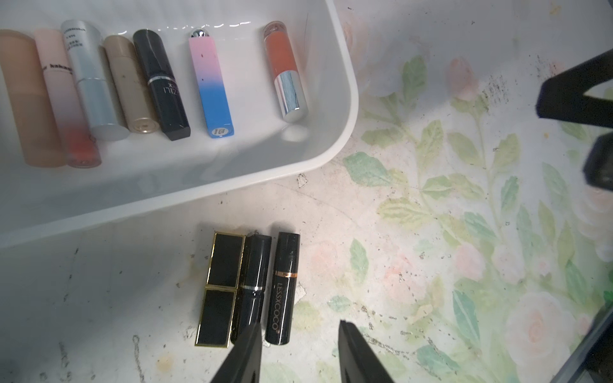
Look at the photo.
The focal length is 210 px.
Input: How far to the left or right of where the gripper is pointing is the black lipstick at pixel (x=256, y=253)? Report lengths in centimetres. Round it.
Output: For the black lipstick at pixel (x=256, y=253): 3 centimetres left.
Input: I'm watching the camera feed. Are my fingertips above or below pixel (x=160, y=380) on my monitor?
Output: In the shot, the fingertips are above pixel (x=160, y=380).
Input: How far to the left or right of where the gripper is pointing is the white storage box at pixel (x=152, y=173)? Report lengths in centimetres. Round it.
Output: For the white storage box at pixel (x=152, y=173): 12 centimetres left.
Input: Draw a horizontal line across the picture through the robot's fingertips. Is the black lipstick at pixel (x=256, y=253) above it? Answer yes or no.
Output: Yes.
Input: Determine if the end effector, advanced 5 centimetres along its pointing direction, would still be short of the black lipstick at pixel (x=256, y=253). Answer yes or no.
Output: yes
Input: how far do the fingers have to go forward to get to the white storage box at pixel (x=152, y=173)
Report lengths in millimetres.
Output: Roughly 100 millimetres.
